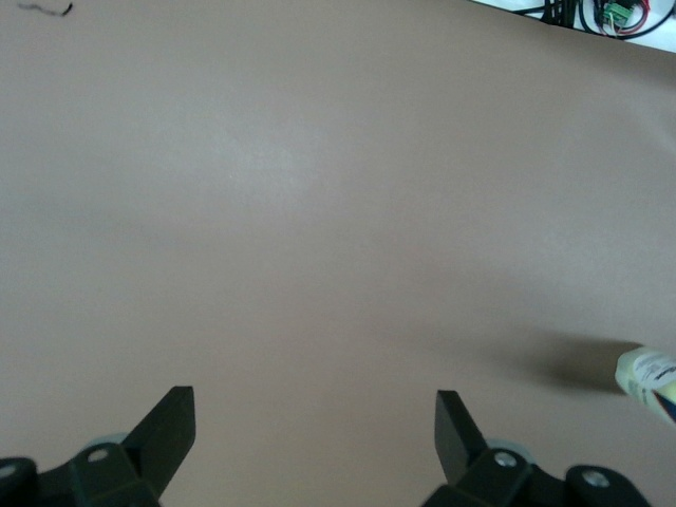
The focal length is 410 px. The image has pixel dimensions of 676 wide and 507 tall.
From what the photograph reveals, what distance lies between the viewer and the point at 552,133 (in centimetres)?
54.1

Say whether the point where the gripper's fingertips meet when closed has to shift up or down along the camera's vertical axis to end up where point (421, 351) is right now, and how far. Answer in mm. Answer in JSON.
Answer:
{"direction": "down", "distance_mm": 71}

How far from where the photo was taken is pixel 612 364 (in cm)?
56.1

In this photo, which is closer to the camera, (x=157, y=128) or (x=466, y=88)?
(x=466, y=88)

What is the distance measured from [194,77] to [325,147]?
215 millimetres

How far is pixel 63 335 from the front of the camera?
63.9 centimetres

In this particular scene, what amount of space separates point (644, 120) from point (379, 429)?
0.55m

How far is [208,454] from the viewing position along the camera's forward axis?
633 mm

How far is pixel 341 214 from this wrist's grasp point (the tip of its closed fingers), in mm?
432

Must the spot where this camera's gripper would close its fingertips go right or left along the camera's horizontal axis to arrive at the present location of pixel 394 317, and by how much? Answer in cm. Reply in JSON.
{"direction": "right", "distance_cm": 8.6}

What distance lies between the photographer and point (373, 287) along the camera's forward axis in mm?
584

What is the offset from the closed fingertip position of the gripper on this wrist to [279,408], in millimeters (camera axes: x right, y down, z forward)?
(-83, 164, 450)

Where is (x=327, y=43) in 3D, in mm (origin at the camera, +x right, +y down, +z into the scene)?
(-18, -295, 560)

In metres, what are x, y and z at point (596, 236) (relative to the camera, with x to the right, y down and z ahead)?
(0.344, -0.030, 0.547)

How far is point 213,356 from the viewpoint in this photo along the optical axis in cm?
61.7

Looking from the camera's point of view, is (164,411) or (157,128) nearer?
(164,411)

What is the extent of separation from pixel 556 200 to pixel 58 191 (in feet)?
2.38

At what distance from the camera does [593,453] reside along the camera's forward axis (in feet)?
1.88

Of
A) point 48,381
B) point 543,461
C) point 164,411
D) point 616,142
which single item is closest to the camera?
point 164,411

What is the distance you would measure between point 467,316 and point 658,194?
29.5 cm

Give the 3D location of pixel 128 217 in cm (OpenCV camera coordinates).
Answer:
(-31.9, -6.1, 61.0)

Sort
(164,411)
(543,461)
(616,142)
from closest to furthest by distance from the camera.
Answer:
(164,411) < (616,142) < (543,461)

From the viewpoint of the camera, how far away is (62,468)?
106mm

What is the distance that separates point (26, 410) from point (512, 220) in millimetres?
807

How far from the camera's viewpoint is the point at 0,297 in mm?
644

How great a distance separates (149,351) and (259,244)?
24.3cm
